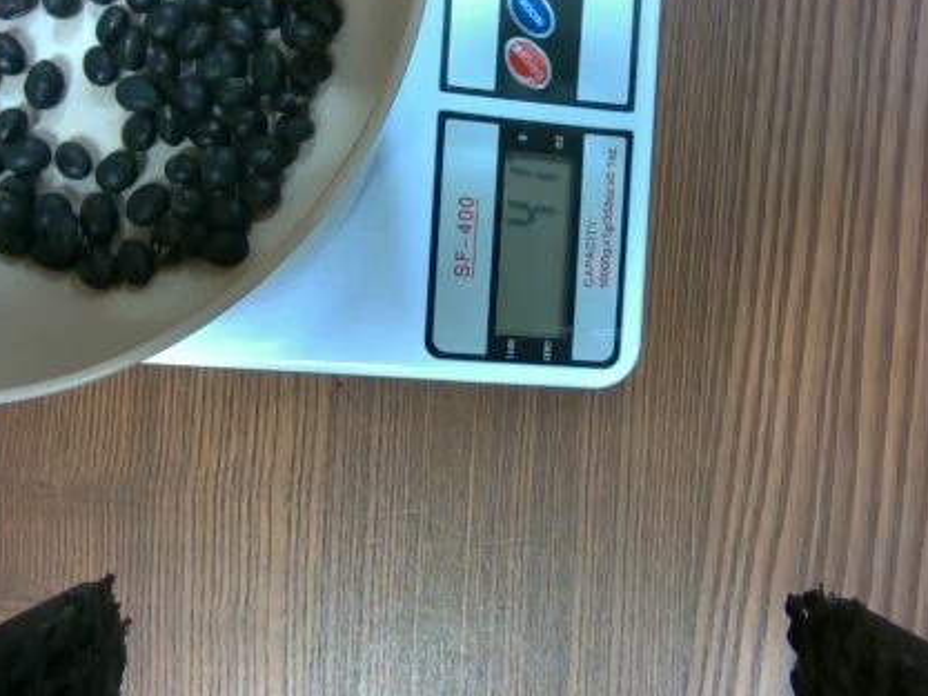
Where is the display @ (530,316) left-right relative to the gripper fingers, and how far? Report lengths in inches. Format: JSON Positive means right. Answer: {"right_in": 0.6}
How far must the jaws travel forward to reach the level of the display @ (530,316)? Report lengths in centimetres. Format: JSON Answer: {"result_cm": 11.8}
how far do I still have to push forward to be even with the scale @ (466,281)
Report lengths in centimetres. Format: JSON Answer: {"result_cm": 12.0}
